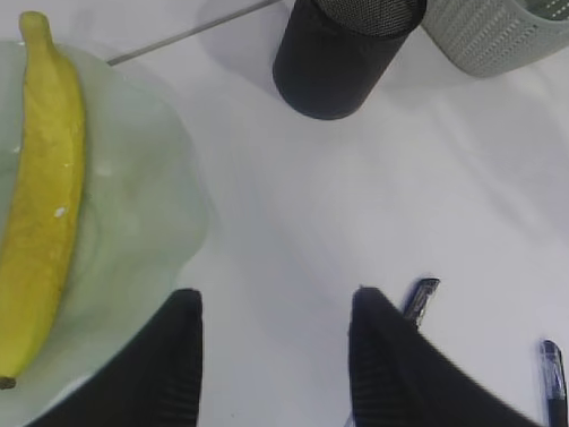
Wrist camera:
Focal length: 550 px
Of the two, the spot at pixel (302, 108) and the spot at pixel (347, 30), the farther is the spot at pixel (302, 108).
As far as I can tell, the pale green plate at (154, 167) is 35.3 cm from the camera.
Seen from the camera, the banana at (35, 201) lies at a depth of 31.3 cm.
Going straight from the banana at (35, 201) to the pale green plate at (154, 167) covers 7.4 cm.
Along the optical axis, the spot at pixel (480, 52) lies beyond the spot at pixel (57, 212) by 12.0 cm.
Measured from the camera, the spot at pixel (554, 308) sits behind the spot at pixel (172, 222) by 6.0 cm.
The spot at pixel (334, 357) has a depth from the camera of 36.7 cm.
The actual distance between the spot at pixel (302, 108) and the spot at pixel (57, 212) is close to 19.2 cm.
